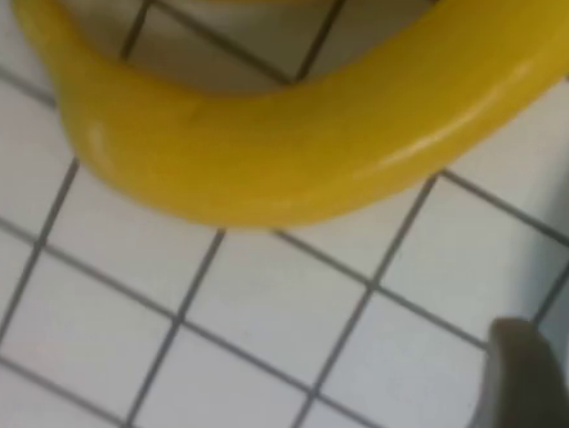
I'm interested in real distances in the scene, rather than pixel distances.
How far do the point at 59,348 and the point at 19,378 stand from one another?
18mm

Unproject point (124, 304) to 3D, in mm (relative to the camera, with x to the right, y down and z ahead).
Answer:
(-51, 29, 255)

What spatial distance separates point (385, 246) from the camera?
23.9cm

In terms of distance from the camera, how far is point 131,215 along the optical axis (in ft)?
0.818

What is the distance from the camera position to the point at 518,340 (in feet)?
0.333

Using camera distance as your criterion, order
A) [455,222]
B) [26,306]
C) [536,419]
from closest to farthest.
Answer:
1. [536,419]
2. [455,222]
3. [26,306]

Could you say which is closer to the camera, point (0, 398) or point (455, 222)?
point (455, 222)

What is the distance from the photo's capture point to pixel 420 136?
193mm

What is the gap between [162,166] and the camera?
0.211 m

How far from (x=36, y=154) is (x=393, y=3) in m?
0.119

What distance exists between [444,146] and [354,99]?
2.6 cm

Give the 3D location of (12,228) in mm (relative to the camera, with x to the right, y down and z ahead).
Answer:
(-86, 5, 256)

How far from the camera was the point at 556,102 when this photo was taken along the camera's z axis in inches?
8.88

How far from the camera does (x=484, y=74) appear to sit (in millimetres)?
190

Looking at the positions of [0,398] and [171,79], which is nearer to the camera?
[171,79]

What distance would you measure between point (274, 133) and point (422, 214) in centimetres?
5.9

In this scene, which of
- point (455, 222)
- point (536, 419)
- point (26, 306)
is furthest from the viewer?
point (26, 306)

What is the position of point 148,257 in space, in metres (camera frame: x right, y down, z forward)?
(-0.043, 0.014, 0.251)

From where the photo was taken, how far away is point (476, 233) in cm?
23.5

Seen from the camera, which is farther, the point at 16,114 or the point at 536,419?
the point at 16,114

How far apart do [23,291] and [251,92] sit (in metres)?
0.099

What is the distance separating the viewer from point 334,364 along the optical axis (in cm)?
24.8

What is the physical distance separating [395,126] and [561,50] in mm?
44
